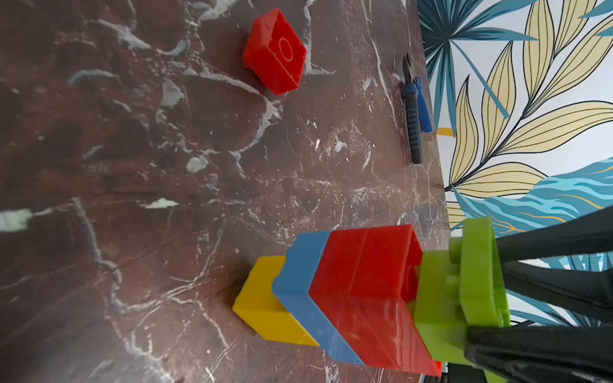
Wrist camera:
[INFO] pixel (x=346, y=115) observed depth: 32.0 centimeters
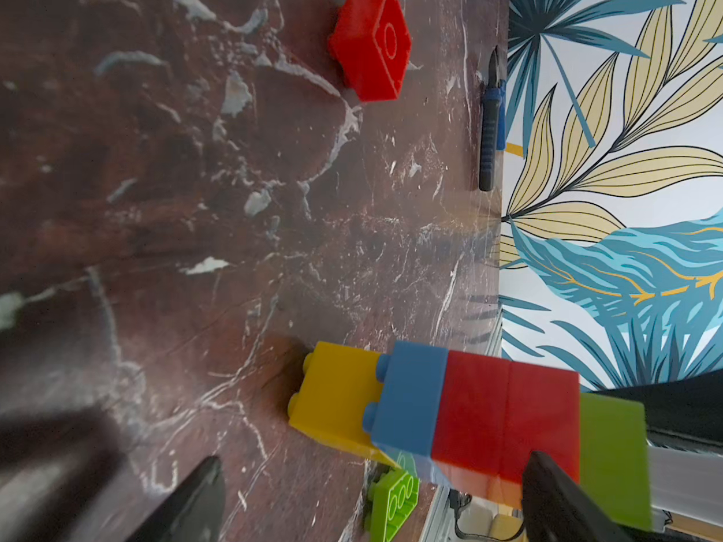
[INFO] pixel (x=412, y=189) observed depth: 26.4 centimeters
